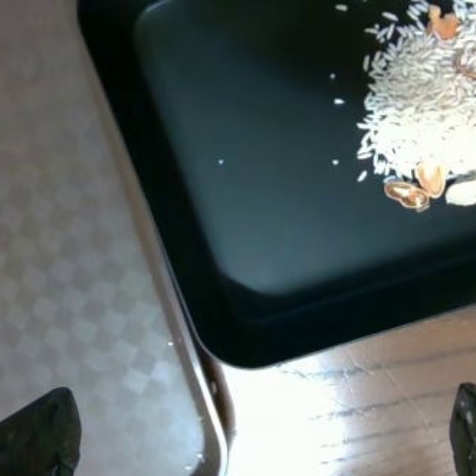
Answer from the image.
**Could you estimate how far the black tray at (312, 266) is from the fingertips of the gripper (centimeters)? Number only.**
14.9

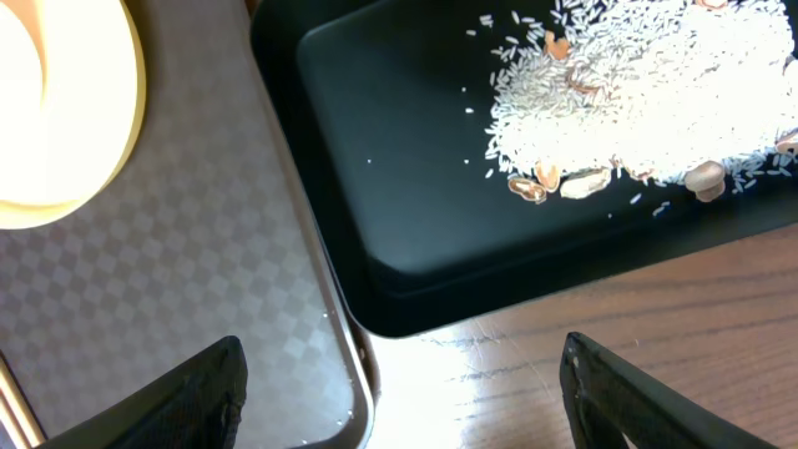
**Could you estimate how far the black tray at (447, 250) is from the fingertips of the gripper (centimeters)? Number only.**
15.1

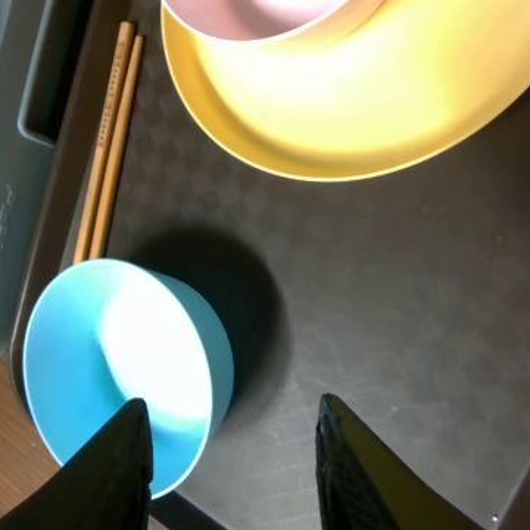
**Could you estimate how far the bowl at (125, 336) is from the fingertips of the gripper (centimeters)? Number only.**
19.8

